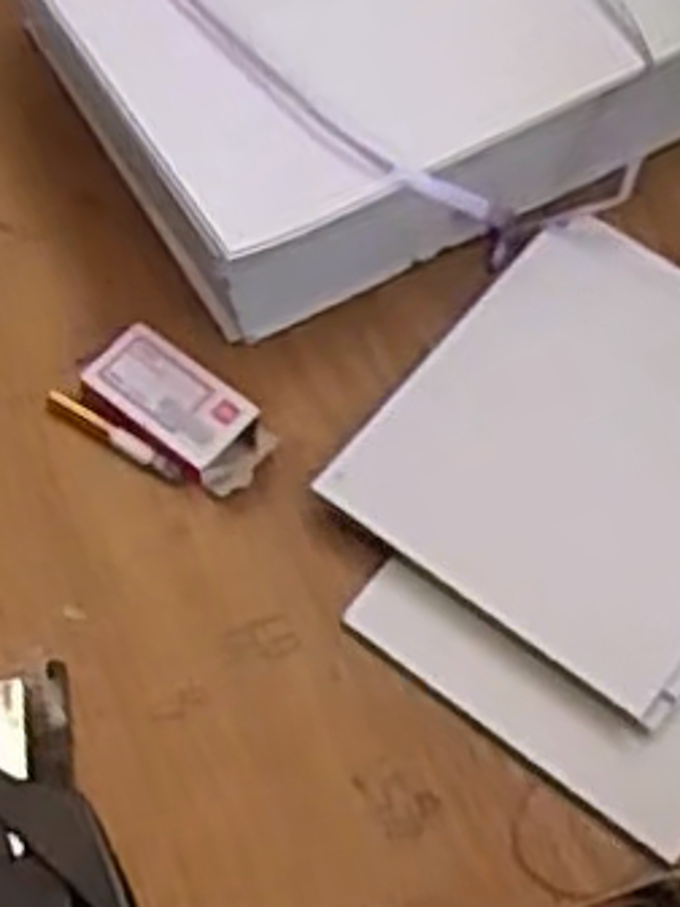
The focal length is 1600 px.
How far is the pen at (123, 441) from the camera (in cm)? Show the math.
Opposite edges: (46, 393), (182, 479)
Physical span across the view ≈ 6.7 cm
Span in pixels = √((182 - 46)² + (479 - 393)²) = 161 px
Distance = focal length × physical span / span in pixels = 1600 × 6.7 / 161 = 66.6 cm
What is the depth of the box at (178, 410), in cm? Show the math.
Opposite edges: (104, 349), (258, 468)
Physical span across the view ≈ 8.1 cm
Span in pixels = √((258 - 104)² + (468 - 349)²) = 195 px
Distance = focal length × physical span / span in pixels = 1600 × 8.1 / 195 = 66.5 cm
